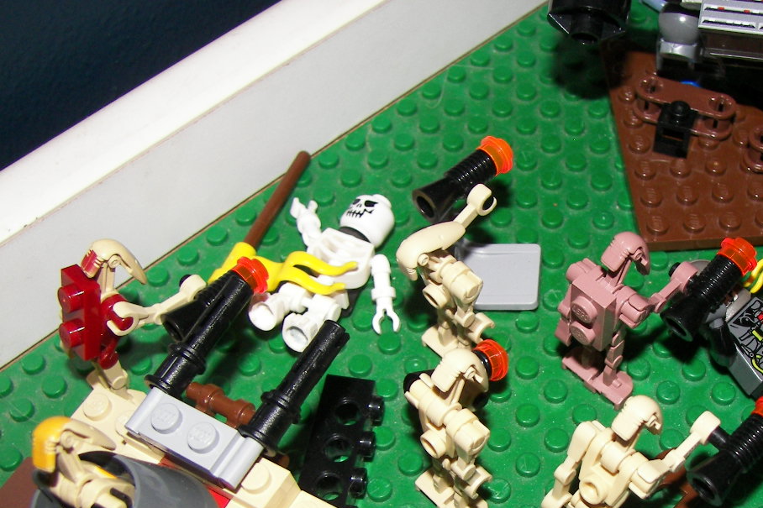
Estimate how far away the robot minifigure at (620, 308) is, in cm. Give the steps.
Opposite edges: (644, 240), (573, 372)
Real size ≈ 2.9 cm
Apparent size = √((644 − 573)² + (372 − 240)²) = 150 px
Focal length ≈ 1270 px
Depth = focal length × real size ÷ apparent size = 1270 × 2.9 ÷ 150 = 24.6 cm
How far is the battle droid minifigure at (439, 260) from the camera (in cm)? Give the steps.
Opposite edges: (474, 186), (470, 347)
Real size ≈ 3.1 cm
Apparent size = √((474 − 470)² + (347 − 186)²) = 161 px
Depth = focal length × real size ÷ apparent size = 1270 × 3.1 ÷ 161 = 24.5 cm
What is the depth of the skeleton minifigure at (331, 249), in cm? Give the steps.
Opposite edges: (297, 197), (297, 352)
Real size ≈ 3.2 cm
Apparent size = 352 − 197 = 155 px
Depth = focal length × real size ÷ apparent size = 1270 × 3.2 ÷ 155 = 26.2 cm
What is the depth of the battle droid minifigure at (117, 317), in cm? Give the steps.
Opposite edges: (199, 275), (111, 388)
Real size ≈ 2.7 cm
Apparent size = √((199 − 111)² + (388 − 275)²) = 143 px
Depth = focal length × real size ÷ apparent size = 1270 × 2.7 ÷ 143 = 24.0 cm
